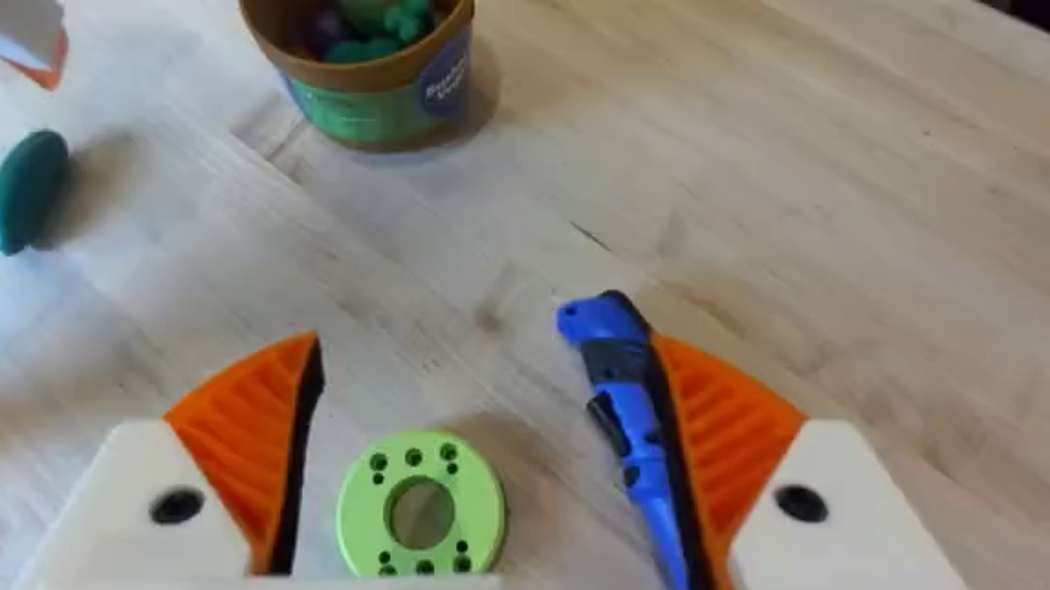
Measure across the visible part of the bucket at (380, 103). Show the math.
Physical span ≈ 11.5 cm
Edges: (283, 75), (468, 75)
Apparent span = 468 - 283 = 185 px
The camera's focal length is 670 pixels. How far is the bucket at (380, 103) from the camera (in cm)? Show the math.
Depth = focal length × physical span / apparent span = 670 × 11.5 / 185 = 41.6 cm
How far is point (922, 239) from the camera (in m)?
0.41
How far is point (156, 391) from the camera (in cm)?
41.0
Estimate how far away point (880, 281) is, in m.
0.40
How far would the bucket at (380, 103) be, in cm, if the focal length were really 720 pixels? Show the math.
Depth = focal length × physical span / apparent span = 720 × 11.5 / 185 = 44.8 cm
